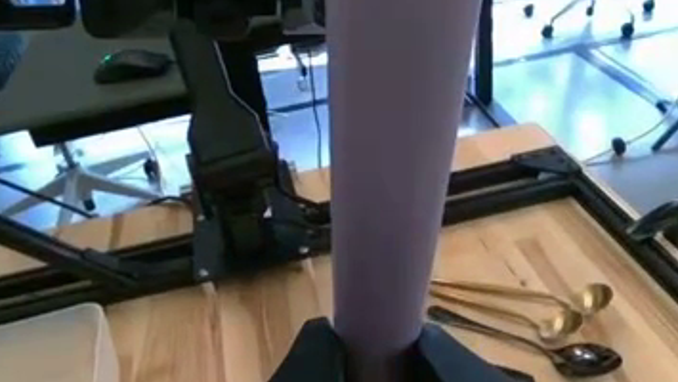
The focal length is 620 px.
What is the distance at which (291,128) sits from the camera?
277.8 cm

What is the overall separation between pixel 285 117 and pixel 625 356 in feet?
8.115

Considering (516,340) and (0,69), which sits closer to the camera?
(516,340)

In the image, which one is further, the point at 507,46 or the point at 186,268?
the point at 507,46

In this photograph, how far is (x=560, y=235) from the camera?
2.118 ft

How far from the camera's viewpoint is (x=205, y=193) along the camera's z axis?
624mm

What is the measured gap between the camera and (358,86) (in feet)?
0.225

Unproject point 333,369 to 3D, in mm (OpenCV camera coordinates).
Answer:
(-1, 24, 82)

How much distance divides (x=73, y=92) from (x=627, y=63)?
268.4 cm

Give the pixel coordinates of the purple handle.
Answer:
[375, 365]

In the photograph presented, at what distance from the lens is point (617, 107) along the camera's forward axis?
2.630m

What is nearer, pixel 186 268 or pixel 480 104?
pixel 186 268

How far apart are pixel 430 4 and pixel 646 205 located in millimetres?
2230

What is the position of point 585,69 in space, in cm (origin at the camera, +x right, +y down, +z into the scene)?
(116.2, -56.7, 297.6)

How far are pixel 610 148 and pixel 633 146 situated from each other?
8.6 cm

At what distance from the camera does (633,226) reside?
24.35 inches

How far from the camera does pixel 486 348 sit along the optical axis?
0.531 meters

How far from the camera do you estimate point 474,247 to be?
649mm
